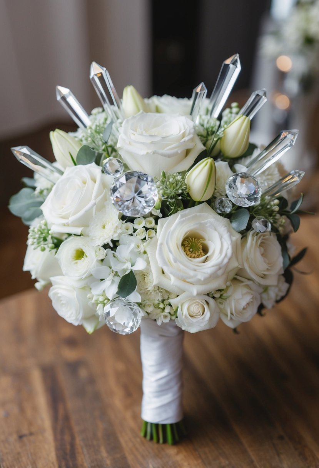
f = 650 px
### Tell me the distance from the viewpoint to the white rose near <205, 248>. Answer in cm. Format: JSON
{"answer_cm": 51.2}

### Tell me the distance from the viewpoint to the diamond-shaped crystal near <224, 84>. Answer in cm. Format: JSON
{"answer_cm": 55.4}

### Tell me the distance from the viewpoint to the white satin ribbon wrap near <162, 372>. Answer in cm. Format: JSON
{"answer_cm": 58.4}

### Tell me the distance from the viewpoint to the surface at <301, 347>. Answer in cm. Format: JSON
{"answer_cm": 69.0}

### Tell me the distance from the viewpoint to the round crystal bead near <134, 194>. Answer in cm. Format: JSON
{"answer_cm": 48.5}

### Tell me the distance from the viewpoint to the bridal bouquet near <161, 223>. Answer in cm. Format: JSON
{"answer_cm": 50.2}

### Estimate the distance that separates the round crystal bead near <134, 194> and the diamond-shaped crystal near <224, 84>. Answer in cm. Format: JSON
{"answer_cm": 14.0}

